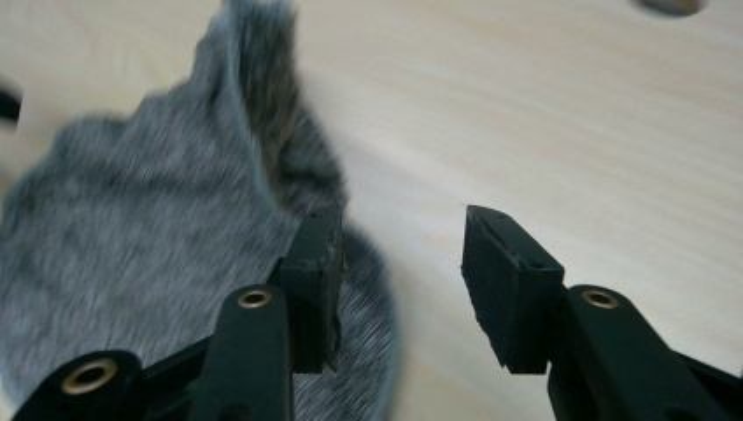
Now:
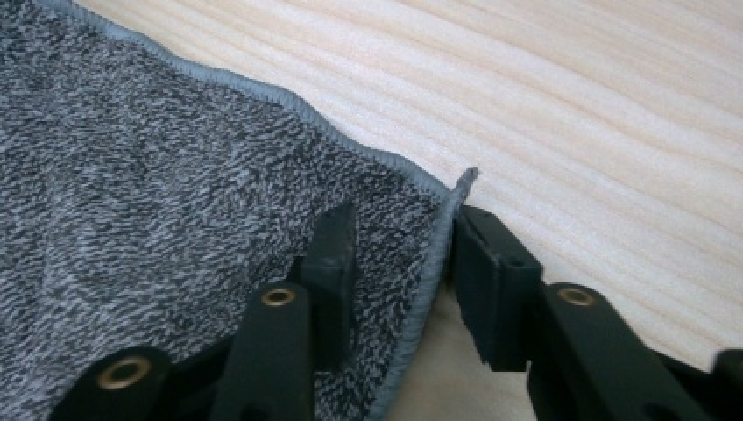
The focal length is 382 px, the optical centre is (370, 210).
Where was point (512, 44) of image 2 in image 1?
[519, 94]
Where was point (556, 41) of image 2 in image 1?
[543, 93]
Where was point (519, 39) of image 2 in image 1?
[523, 92]
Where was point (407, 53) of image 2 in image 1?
[463, 97]
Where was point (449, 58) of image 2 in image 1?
[486, 100]
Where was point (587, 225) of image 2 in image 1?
[564, 175]
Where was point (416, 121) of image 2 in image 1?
[469, 128]
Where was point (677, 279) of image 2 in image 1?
[614, 200]
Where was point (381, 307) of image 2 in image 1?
moved
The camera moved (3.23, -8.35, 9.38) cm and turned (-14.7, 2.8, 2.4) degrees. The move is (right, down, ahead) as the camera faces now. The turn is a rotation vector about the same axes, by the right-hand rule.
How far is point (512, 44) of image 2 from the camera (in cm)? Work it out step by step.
In image 1: (519, 94)
Lens distortion: small
Without the rotation = (519, 94) rotated by (14.7, -2.8, -2.4) degrees = (507, -28)
Shift in y = -28 - 44 = -72 px
Pixels from centre = -28 - 210 = -238 px
Depth = (focal length * move down - pixels from centre * move ahead) / shift = (382 * (-8.35) - (-238) * 9.38) / (-72) = (-3189.7 - (-2232.44)) / (-72) = -957.26 / (-72) = 13.3 cm
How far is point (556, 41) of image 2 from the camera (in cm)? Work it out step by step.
In image 1: (543, 93)
Lens distortion: small
Without the rotation = (543, 93) rotated by (14.7, -2.8, -2.4) degrees = (533, -30)
Shift in y = -30 - 41 = -71 px
Pixels from centre = -30 - 210 = -240 px
Depth = (focal length * move down - pixels from centre * move ahead) / shift = (382 * (-8.35) - (-240) * 9.38) / (-71) = (-3189.7 - (-2251.2)) / (-71) = -938.5 / (-71) = 13.2 cm
